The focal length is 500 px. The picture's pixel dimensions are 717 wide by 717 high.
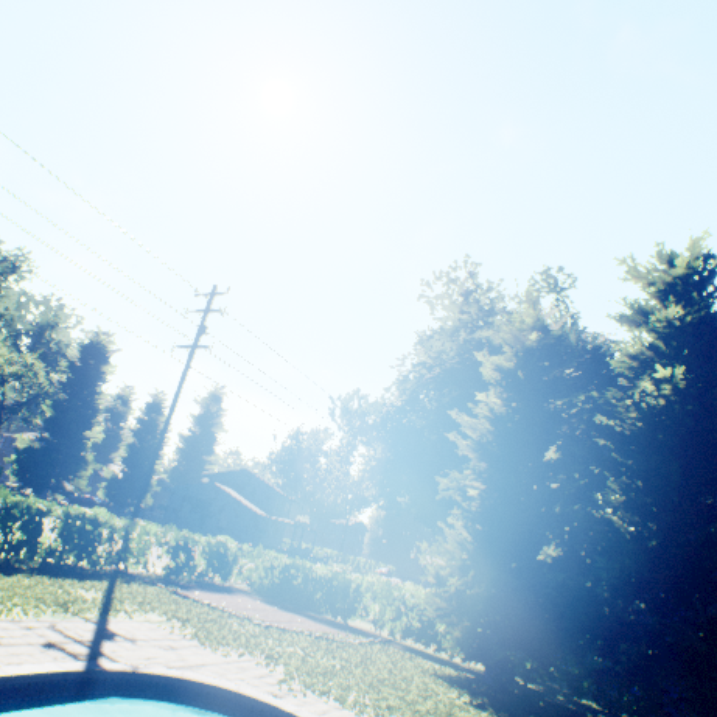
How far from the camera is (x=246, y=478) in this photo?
69073 mm

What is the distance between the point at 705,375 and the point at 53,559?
18.9 meters

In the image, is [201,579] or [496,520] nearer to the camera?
[496,520]

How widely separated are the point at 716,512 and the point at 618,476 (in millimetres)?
2252

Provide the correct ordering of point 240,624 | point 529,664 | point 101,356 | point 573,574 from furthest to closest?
point 101,356 → point 529,664 → point 573,574 → point 240,624

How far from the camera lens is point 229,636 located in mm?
11042

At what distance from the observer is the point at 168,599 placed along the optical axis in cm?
1340

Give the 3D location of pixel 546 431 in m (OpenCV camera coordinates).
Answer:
(5.59, 2.26, 15.24)

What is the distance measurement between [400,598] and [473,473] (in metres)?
5.96

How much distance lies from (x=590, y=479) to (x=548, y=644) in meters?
25.3

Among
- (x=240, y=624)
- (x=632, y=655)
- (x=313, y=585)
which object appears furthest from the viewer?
(x=313, y=585)

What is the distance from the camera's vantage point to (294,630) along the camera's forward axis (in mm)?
13834

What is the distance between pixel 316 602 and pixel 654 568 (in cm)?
1146

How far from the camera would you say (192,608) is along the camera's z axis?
1301 centimetres

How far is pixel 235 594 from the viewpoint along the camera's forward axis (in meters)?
18.4

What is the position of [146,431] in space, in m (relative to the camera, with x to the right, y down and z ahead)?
(-26.52, 9.33, 60.12)

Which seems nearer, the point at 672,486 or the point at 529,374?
the point at 672,486

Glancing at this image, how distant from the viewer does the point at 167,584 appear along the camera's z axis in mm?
16719

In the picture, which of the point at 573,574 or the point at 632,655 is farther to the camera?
the point at 573,574

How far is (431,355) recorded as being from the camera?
30.9 m

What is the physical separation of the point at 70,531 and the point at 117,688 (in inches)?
339

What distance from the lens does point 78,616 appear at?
9.57m

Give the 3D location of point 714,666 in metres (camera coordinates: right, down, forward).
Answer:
(7.70, 6.75, 11.04)
